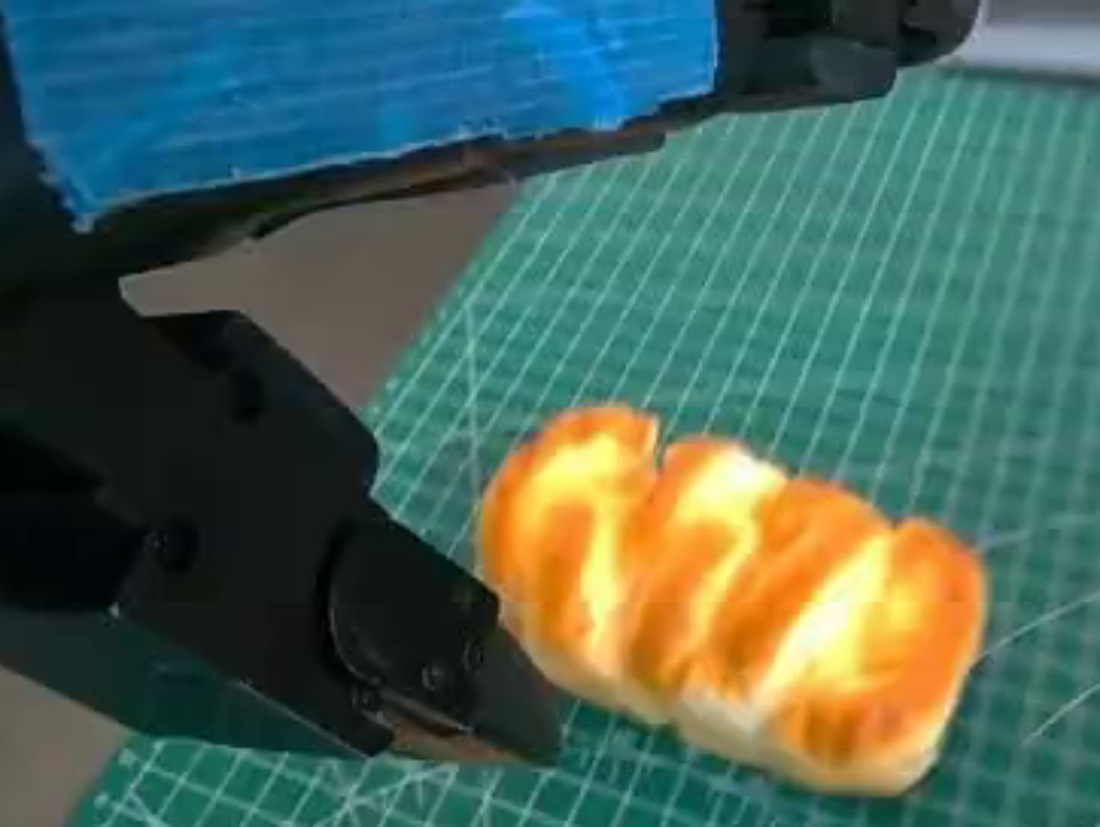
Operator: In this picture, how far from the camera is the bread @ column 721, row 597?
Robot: 23.9 cm
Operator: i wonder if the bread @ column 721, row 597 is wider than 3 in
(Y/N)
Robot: N
